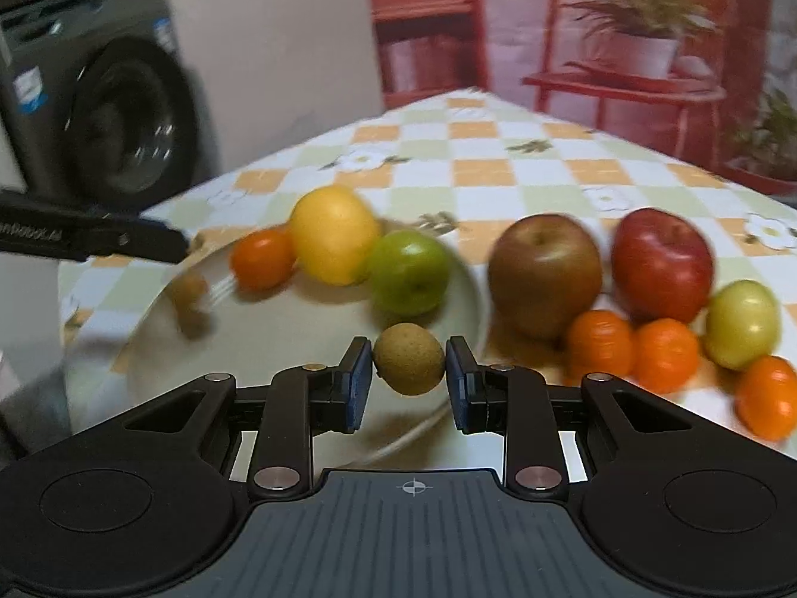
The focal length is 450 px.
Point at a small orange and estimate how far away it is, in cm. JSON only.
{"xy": [665, 347], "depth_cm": 18.9}
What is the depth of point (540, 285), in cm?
21.4
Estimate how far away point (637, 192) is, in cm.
37.1
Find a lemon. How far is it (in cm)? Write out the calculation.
Location: (334, 229)
Edges: (315, 278), (349, 189)
Size in the image = sqrt((349 - 315)^2 + (278 - 189)^2) = 95 px
Actual size: about 6.0 cm
Depth = focal length * actual size / size in the image = 450 * 6.0 / 95 = 28.4 cm
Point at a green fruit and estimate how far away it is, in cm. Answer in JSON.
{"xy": [741, 333], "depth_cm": 17.9}
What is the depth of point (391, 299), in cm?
24.6
